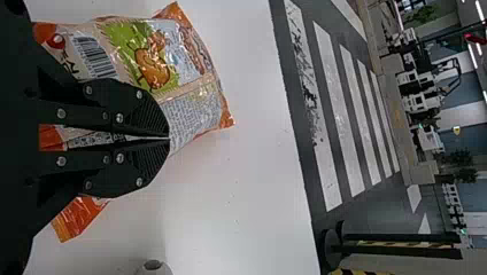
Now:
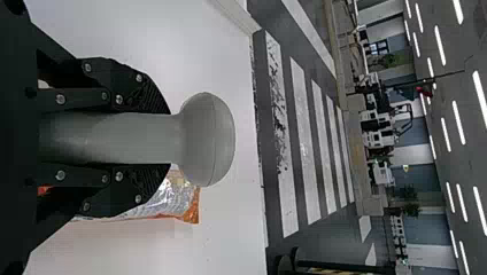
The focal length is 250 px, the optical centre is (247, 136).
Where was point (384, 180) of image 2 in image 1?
[431, 146]
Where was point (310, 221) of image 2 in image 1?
[354, 194]
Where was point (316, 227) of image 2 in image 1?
[361, 199]
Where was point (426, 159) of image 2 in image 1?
[481, 119]
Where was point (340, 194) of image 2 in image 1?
[383, 163]
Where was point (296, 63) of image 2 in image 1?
[320, 27]
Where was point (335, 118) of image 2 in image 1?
[370, 83]
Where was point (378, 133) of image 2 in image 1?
[420, 95]
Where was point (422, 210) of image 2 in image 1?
[479, 174]
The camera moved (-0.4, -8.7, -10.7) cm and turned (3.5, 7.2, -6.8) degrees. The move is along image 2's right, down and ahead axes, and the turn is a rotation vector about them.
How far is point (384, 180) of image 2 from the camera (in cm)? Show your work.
In image 1: (431, 146)
Lens distortion: small
Without the rotation = (431, 146) rotated by (-3.5, -7.2, 6.8) degrees = (384, 178)
Shift in y = 178 − 180 = -2 px, too small to triangulate
Depth by eye ≈ 826.7 cm
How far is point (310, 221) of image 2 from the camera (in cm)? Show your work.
In image 1: (354, 194)
Lens distortion: small
Without the rotation = (354, 194) rotated by (-3.5, -7.2, 6.8) degrees = (312, 218)
Shift in y = 218 − 221 = -3 px, too small to triangulate
Depth by eye ≈ 313.1 cm
